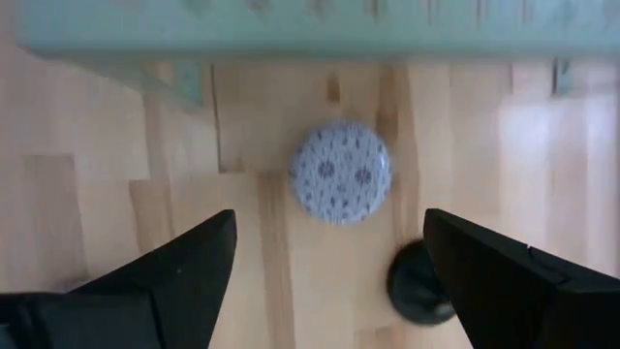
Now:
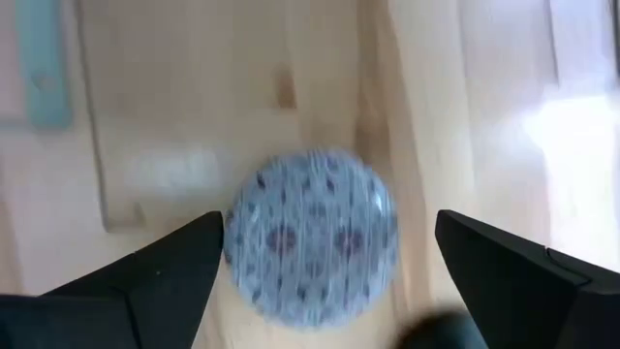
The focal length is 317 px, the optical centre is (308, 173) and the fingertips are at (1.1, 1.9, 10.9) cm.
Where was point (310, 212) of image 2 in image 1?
[344, 157]
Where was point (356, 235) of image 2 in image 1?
[367, 173]
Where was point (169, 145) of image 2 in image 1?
[259, 119]
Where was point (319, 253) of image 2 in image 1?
[345, 180]
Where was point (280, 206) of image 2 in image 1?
[328, 150]
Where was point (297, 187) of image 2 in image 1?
[339, 142]
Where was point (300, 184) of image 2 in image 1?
[341, 141]
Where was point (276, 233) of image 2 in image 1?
[324, 165]
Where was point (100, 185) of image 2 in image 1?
[217, 143]
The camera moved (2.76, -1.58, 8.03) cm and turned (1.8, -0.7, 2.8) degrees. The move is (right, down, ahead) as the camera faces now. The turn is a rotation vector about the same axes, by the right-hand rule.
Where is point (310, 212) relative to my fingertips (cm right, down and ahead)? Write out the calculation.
In image 1: (344, 157)
Lens distortion: small
Corrected for the turn = (344, 157) rotated by (-1.8, 0.7, -2.8) degrees = (347, 165)
Parallax in y = 165 − 212 = -47 px
Pixels from centre = 165 − 173 = -8 px
Depth = (focal length × move down − pixels from centre × move ahead) / parallax = (317 × (-1.58) − (-8) × 8.03) / (-47) = (-500.86 − (-64.24)) / (-47) = -436.62 / (-47) = 9.3 cm
Right of the camera = (x − centre x) × depth / focal length = (310 − 308) × 9.3 / 317 = 0.1 cm
Down from the camera = (y − centre y) × depth / focal length = (212 − 173) × 9.3 / 317 = 1.1 cm
Offset = (right, down, depth) − fingertips = (0.1, 1.1, 9.3) − (1.1, 1.9, 10.9) = (-1.0, -0.8, -1.6) cm
If I closed now, would that point be between the fingertips? maybe
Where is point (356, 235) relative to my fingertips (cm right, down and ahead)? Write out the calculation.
In image 1: (367, 173)
Lens distortion: small
Corrected for the turn = (367, 173) rotated by (-1.8, 0.7, -2.8) degrees = (371, 180)
Parallax in y = 180 − 235 = -55 px
Pixels from centre = 180 − 173 = 7 px
Depth = (focal length × move down − pixels from centre × move ahead) / parallax = (317 × (-1.58) − 7 × 8.03) / (-55) = (-500.86 − 56.21) / (-55) = -557.07 / (-55) = 10.1 cm
Right of the camera = (x − centre x) × depth / focal length = (356 − 308) × 10.1 / 317 = 1.5 cm
Down from the camera = (y − centre y) × depth / focal length = (235 − 173) × 10.1 / 317 = 2.0 cm
Offset = (right, down, depth) − fingertips = (1.5, 2.0, 10.1) − (1.1, 1.9, 10.9) = (0.4, 0.1, -0.8) cm
If I closed now, would that point be between the fingertips? yes
